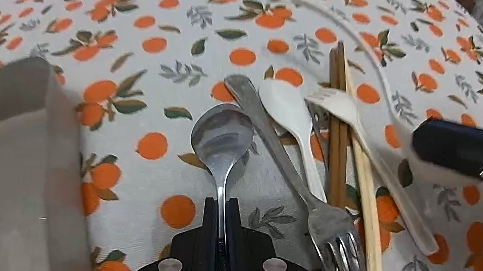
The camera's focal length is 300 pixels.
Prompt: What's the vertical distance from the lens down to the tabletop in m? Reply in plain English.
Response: It's 0.170m up.

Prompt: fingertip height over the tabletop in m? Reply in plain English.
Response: The drop is 0.041m.

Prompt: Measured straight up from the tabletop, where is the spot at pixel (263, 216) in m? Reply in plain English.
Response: Its height is 0.000m.

